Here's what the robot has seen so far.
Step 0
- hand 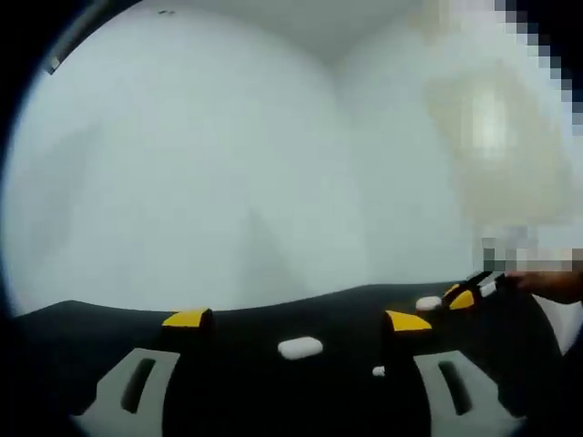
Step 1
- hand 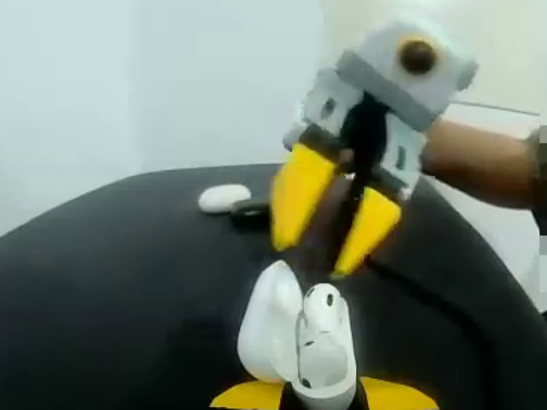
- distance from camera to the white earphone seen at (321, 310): 11.0cm
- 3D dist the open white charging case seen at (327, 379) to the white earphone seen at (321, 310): 3.0cm
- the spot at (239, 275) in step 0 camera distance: 54.3cm
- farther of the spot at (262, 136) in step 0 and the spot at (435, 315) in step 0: the spot at (262, 136) in step 0
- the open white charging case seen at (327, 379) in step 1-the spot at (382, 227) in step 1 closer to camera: the open white charging case seen at (327, 379) in step 1
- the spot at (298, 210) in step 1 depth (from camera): 12.7cm
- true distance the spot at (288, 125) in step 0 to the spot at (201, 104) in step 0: 36.8cm
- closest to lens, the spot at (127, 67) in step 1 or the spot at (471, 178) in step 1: the spot at (471, 178) in step 1
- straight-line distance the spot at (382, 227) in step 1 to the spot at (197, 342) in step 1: 11.1cm
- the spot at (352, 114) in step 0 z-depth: 96.2cm
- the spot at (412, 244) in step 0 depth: 73.1cm
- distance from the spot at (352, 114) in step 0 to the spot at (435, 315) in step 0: 107.4cm
